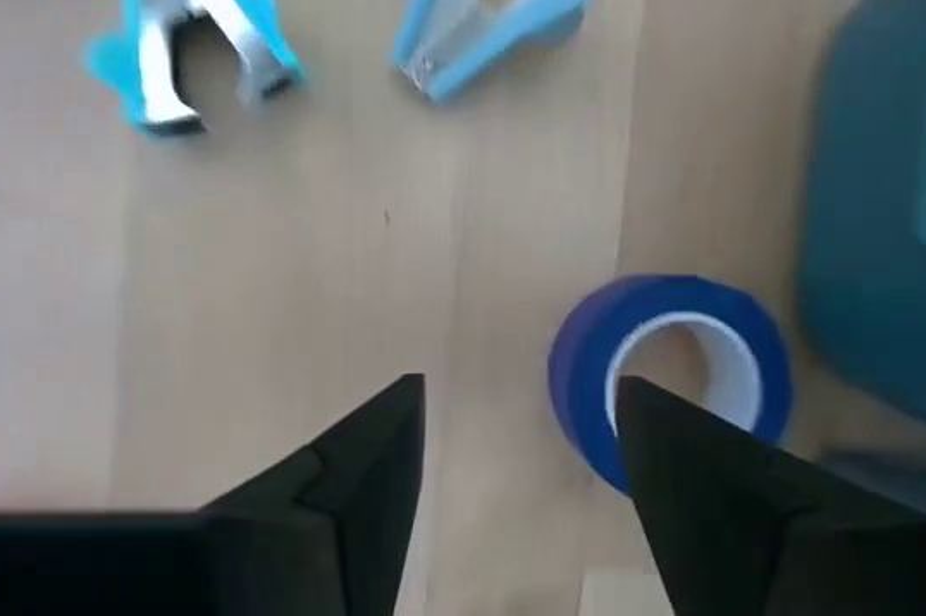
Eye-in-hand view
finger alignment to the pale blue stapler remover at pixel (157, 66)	87 mm to the left; 62 mm up
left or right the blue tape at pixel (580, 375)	right
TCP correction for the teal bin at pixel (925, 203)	84 mm to the right; 34 mm up
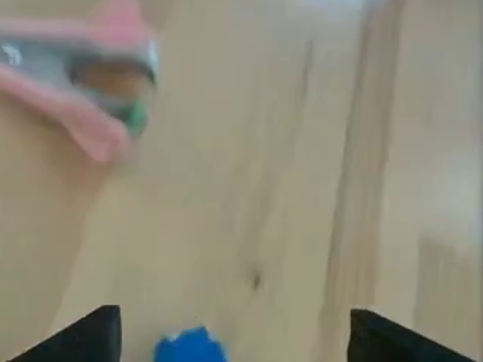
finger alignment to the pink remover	50 mm to the left; 54 mm up
